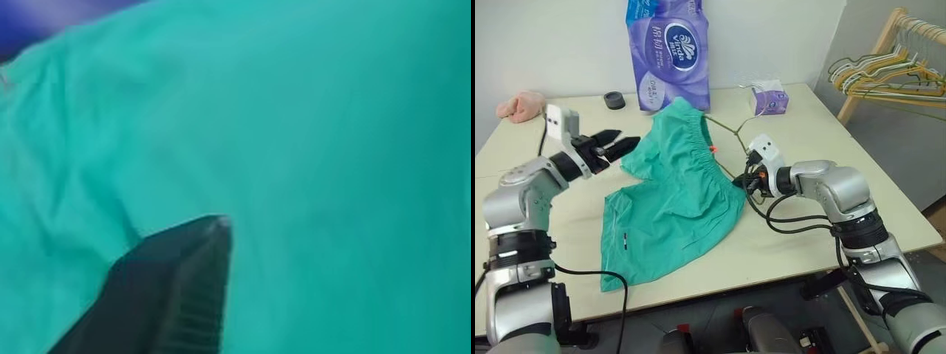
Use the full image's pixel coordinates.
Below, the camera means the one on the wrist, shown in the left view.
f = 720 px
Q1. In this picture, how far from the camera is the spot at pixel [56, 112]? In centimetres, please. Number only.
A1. 29.0

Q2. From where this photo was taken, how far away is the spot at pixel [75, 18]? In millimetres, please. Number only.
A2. 431

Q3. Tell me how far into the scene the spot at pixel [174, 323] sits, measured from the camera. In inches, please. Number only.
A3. 3.0

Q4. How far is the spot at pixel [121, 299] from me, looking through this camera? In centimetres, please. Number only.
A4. 7.9

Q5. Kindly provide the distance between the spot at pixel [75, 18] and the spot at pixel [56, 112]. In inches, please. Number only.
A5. 6.2

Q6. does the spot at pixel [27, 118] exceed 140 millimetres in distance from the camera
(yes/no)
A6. Yes.

